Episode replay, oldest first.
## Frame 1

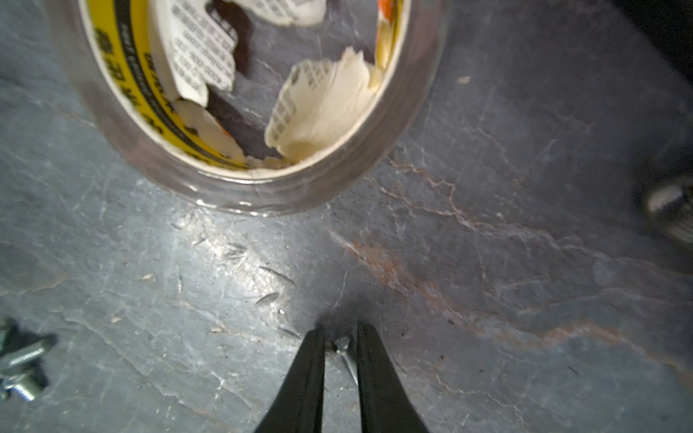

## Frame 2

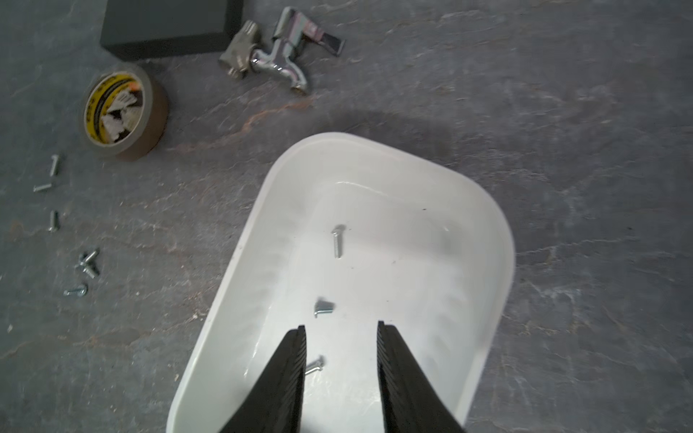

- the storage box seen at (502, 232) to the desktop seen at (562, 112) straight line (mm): 145
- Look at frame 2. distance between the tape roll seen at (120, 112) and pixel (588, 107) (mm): 467
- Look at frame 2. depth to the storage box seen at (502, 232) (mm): 139
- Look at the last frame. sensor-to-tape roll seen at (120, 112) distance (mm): 278
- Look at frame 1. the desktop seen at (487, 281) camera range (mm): 93
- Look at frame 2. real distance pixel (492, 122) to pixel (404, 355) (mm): 209
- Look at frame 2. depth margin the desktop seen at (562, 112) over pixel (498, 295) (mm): 70
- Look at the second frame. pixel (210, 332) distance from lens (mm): 163
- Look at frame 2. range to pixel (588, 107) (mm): 202
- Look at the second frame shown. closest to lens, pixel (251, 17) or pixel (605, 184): pixel (605, 184)
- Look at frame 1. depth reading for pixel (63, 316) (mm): 100
